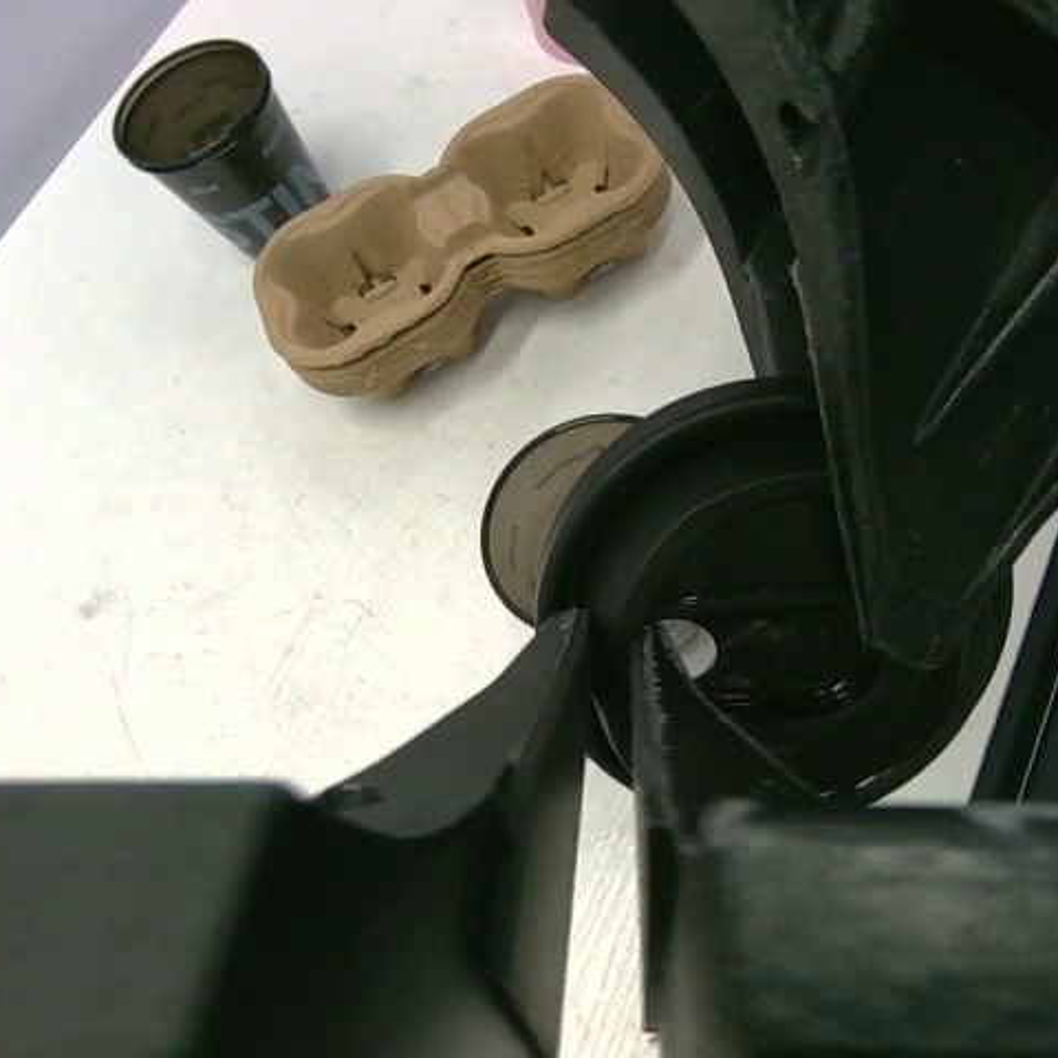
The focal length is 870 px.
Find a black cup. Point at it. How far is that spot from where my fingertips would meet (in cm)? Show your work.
Where the fingertips would meet: pixel (610, 639), depth ≈ 14.9 cm
Black cup: pixel (199, 122), depth ≈ 48.6 cm
Ahead = object depth - fingertip depth = 48.6 - 14.9 = 33.7 cm
Right of the fingertips ≈ -24.4 cm
Down from the fingertips ≈ -25.3 cm
Straight-line distance = √(ahead² + right² + down²) = √(33.7² + (-24.4)² + (-25.3)²) = 48.7 cm
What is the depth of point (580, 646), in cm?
13.0
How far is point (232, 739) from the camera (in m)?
0.418
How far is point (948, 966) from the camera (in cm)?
3.0
